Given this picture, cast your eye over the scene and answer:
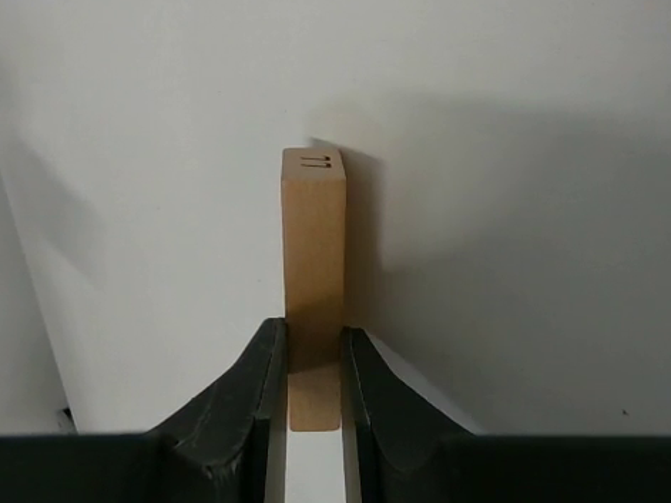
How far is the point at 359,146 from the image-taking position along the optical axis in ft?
0.45

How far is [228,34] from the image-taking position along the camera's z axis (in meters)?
0.17

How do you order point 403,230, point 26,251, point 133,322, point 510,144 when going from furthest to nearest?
point 26,251, point 133,322, point 403,230, point 510,144

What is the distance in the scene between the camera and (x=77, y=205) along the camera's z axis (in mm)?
344

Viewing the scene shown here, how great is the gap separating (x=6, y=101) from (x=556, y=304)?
1.476ft

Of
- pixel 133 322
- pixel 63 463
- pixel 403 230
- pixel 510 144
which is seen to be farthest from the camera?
pixel 133 322

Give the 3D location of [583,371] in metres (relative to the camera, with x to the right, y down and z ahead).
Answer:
(0.047, 0.023, 0.107)

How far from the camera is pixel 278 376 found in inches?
4.16

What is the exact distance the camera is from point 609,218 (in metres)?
0.10

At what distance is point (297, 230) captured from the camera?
12.9 cm

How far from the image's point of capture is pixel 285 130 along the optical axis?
0.16 m

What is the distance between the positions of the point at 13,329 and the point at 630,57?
77.1 centimetres

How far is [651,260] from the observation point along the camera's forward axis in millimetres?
92

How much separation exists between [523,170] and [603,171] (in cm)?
1.5

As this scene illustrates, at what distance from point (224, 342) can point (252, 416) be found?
15.3 centimetres

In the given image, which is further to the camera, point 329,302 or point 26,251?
point 26,251

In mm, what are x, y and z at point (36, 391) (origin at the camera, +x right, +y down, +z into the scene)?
(-403, 188, 739)

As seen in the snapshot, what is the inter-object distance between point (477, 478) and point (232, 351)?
0.20m

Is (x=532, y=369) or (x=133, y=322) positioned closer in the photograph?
(x=532, y=369)

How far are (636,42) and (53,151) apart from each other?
354mm

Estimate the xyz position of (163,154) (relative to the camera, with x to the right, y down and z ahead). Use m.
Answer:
(-0.070, -0.039, 0.225)

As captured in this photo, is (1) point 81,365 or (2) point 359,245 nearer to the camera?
(2) point 359,245

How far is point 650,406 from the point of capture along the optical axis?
0.323ft
